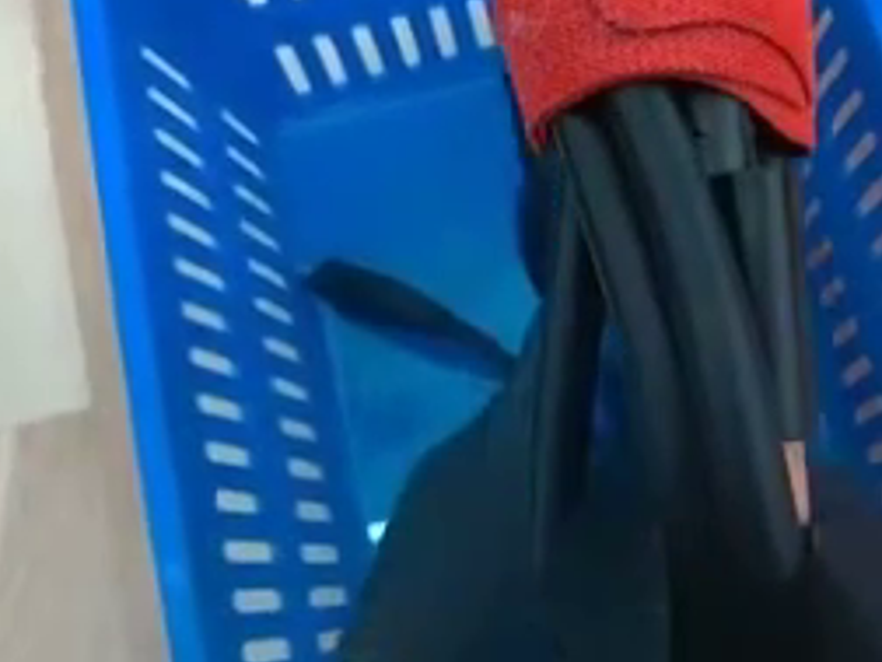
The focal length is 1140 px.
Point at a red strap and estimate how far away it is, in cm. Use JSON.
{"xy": [652, 26], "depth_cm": 8.7}
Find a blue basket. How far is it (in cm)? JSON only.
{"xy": [246, 313], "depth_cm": 18.1}
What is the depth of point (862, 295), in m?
0.182
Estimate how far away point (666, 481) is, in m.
0.087
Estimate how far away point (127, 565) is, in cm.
19.9
